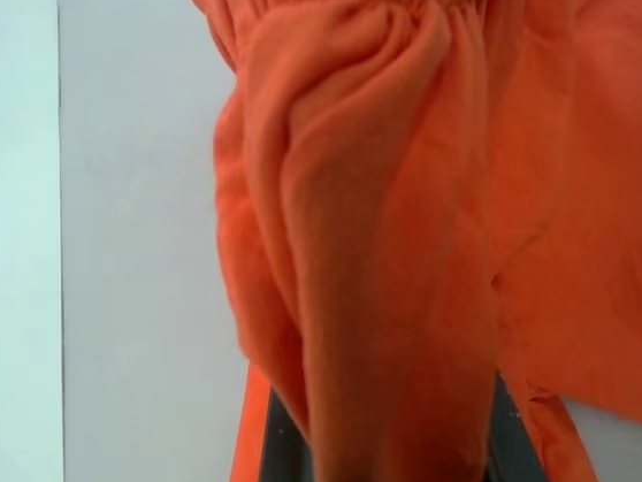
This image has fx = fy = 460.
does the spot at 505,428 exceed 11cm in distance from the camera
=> No
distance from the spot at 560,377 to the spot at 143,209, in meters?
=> 0.212m
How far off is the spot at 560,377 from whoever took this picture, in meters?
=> 0.156m
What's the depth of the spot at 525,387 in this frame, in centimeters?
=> 15.5cm
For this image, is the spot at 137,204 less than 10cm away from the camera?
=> No
